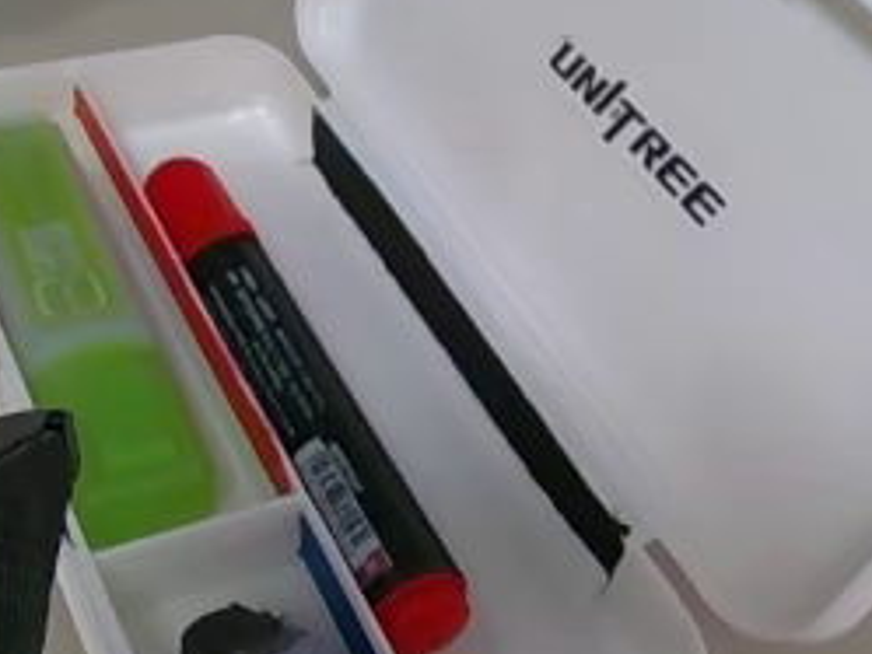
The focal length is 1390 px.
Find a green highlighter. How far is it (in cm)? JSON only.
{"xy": [89, 354], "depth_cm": 23.8}
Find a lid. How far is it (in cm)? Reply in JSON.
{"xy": [758, 232], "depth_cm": 22.0}
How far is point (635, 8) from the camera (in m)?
0.244
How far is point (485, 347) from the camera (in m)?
0.260
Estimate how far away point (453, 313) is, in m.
0.268
